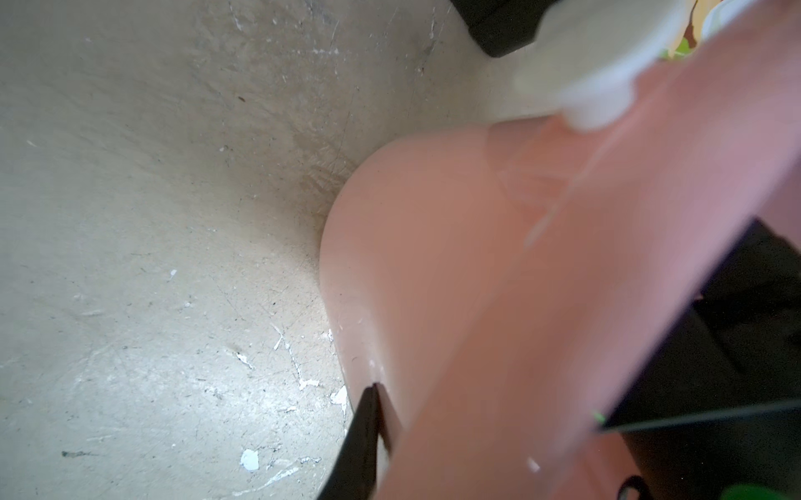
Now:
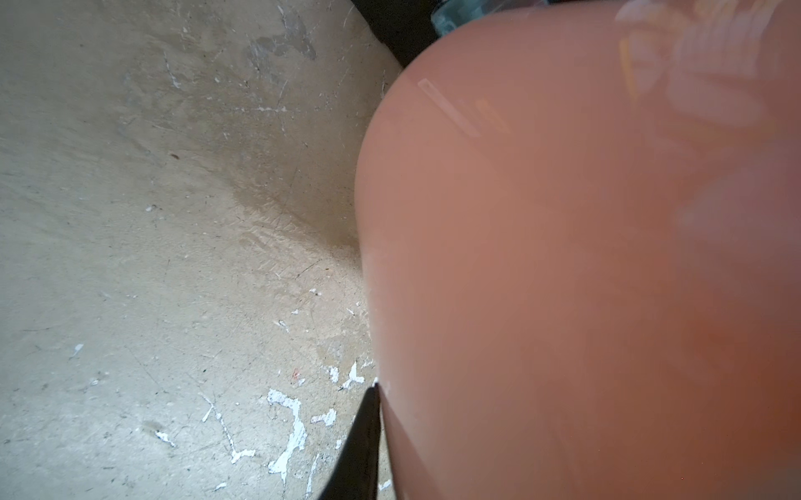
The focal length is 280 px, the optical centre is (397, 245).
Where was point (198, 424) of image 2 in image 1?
[271, 351]
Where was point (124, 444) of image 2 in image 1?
[212, 361]
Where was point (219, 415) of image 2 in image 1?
[288, 345]
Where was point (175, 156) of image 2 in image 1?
[242, 99]
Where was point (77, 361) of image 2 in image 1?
[172, 284]
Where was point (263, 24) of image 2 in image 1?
out of view
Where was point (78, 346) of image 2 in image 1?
[173, 272]
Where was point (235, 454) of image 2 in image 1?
[302, 382]
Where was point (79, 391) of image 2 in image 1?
[176, 311]
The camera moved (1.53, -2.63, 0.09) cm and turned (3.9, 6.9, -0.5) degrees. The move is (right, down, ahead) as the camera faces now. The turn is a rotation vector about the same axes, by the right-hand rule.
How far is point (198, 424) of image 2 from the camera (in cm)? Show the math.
In image 1: (271, 351)
Lens distortion: small, but non-square pixels can throw off triangulation
Estimated depth ≈ 18.5 cm
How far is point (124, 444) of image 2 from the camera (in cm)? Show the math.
In image 1: (212, 361)
Lens distortion: small, but non-square pixels can throw off triangulation
Estimated depth ≈ 16.3 cm
